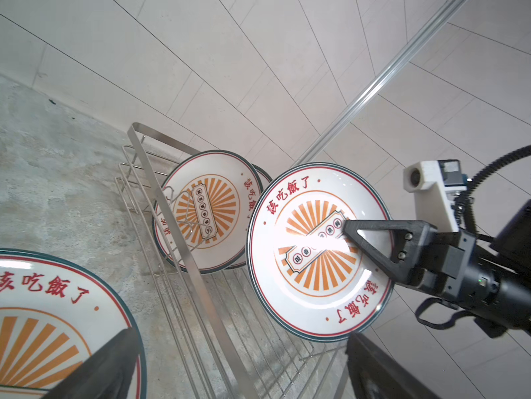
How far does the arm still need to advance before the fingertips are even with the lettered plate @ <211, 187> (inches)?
11 in.

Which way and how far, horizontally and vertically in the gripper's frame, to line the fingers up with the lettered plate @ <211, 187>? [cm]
Left: 4 cm, down: 4 cm.

